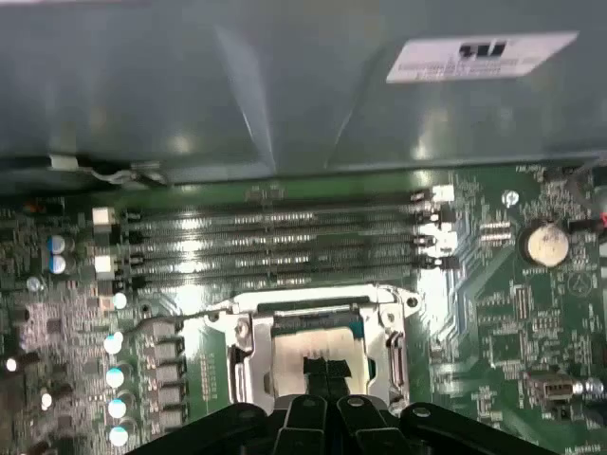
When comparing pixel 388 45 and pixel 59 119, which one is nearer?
pixel 388 45

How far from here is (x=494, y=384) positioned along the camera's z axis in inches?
7.22

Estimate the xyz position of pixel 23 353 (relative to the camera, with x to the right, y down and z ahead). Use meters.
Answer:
(-0.133, 0.058, 0.176)

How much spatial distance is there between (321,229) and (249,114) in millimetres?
88

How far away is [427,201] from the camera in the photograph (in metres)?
0.172

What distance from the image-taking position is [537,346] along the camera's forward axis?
7.26 inches

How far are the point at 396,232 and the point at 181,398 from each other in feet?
0.420

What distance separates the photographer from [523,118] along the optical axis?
113 millimetres

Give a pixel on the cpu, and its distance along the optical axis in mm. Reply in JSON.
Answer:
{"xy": [296, 354], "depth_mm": 170}

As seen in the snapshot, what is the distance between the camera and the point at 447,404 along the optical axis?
0.598ft

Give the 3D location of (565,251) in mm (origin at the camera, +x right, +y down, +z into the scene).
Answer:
(127, 9, 179)

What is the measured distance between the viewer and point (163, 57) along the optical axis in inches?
2.77

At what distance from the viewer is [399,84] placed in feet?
0.268

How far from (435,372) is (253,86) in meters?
0.161

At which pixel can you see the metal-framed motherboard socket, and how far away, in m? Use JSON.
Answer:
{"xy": [394, 355], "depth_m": 0.176}

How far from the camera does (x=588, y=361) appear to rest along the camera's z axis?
0.185m

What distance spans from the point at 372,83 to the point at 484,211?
0.129 metres

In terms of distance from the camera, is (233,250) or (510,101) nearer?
(510,101)

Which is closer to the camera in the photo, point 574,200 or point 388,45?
point 388,45
